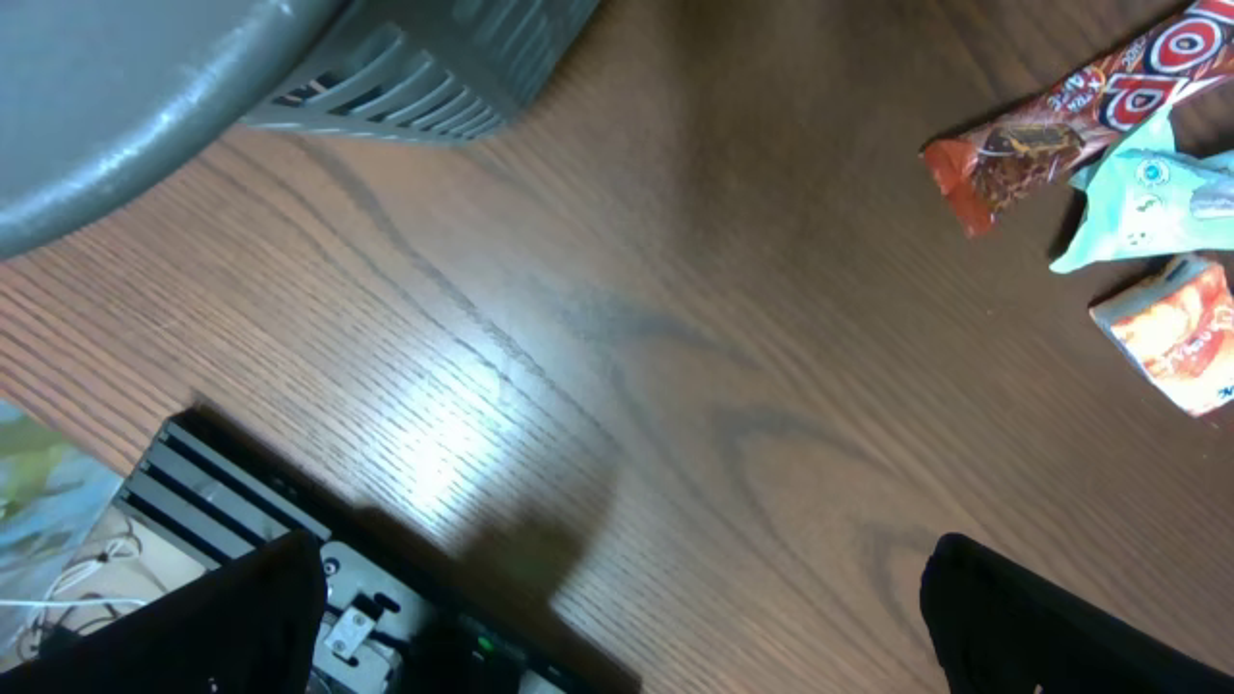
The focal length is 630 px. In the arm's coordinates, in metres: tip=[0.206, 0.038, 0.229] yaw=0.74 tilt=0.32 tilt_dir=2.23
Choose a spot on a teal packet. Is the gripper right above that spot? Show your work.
Teal packet: at (1159, 213)
Where the gripper would land: (608, 347)
Error right in the picture ≈ 0.252 m
Error up in the picture ≈ 0.071 m
Picture right, in the arm's axes = (cos(yaw), sin(yaw)) = (cos(0.74), sin(0.74)) = (0.738, 0.674)
Picture up, in the arm's axes = (-sin(yaw), cos(yaw)) = (-0.674, 0.738)
Move = error right · picture right + error up · picture up = 0.252 · (0.738, 0.674) + 0.071 · (-0.674, 0.738) = (0.138, 0.222) m
Goal = tip + move = (0.206, 0.038) + (0.138, 0.222) = (0.344, 0.260) m
Length of the move = √(0.138² + 0.222²) = 0.261 m
Lined up (within 0.02 m)? 0.261 ≥ 0.02, so no
